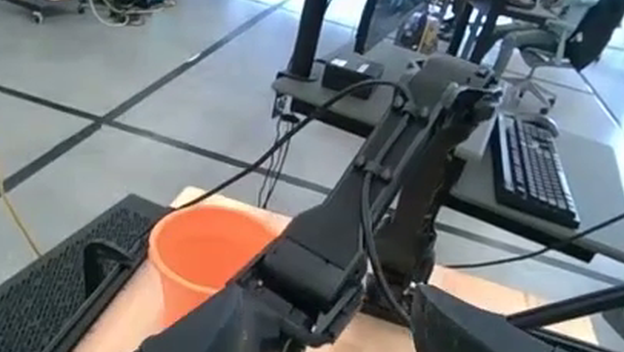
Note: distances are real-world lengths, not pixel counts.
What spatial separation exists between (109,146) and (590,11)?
317.0 centimetres

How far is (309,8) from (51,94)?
7.664 feet

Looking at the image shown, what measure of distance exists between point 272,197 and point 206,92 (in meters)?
1.204

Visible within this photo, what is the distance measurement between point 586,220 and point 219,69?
310.5 cm

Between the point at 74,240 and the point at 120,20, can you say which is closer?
the point at 74,240

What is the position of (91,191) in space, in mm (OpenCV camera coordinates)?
(-986, 68, 2155)

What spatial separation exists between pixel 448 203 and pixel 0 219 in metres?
1.729

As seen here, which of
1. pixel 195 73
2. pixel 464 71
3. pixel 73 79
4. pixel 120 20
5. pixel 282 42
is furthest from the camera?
pixel 282 42

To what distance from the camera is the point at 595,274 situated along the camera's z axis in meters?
2.518

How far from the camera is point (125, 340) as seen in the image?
59.3cm

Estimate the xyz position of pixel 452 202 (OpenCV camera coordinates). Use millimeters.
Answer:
(282, 55, 1025)

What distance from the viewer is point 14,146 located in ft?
7.559

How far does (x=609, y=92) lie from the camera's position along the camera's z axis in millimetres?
4495

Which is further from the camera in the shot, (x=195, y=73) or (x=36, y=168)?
(x=195, y=73)

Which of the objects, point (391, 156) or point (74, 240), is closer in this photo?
point (391, 156)

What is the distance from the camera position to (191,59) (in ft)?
12.410

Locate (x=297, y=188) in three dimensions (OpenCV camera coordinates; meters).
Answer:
(-0.080, 0.067, 2.569)

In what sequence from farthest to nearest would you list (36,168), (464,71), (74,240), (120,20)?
(120,20), (36,168), (74,240), (464,71)

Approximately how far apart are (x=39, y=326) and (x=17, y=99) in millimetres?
2253

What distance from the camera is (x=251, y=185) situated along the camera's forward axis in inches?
98.00

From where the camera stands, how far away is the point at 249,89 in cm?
352.5

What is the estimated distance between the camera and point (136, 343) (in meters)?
0.593

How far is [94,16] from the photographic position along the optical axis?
13.594ft
